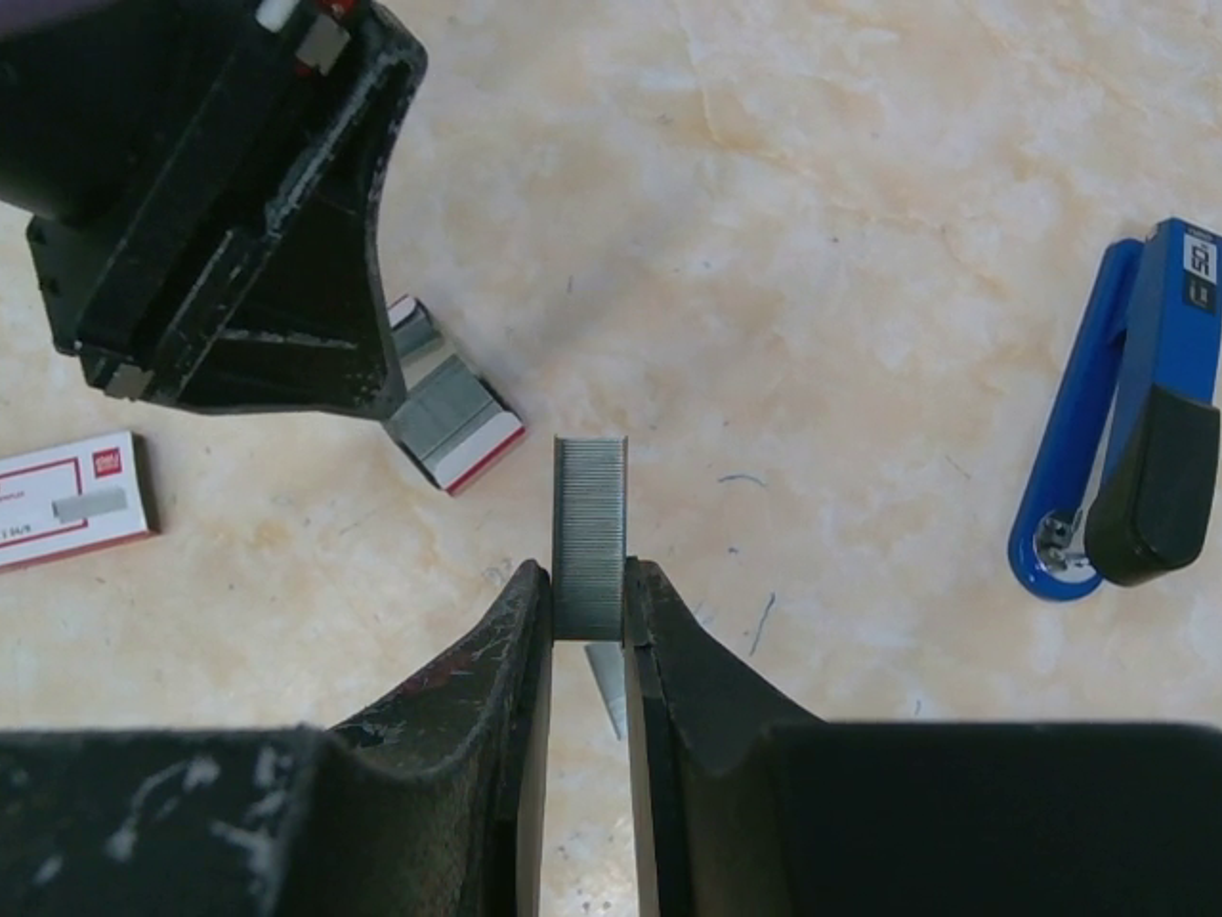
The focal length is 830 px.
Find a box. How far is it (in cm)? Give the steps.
Pixel: (52, 505)
Endpoints: (36, 453), (60, 557)
Span in pixels = sqrt((60 - 36)**2 + (557 - 453)**2) = 107 px
Physical span ~ 4.0 cm
Distance = focal length * physical span / span in pixels = 830 * 4.0 / 107 = 31.0 cm
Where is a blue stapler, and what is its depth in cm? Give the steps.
Pixel: (1142, 367)
Endpoints: (1088, 593), (1208, 232)
Span in pixels = sqrt((1208 - 1088)**2 + (593 - 232)**2) = 380 px
Physical span ~ 14.4 cm
Distance = focal length * physical span / span in pixels = 830 * 14.4 / 380 = 31.5 cm
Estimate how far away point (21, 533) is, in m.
0.296
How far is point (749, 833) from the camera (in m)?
0.040
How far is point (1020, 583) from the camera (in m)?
0.320
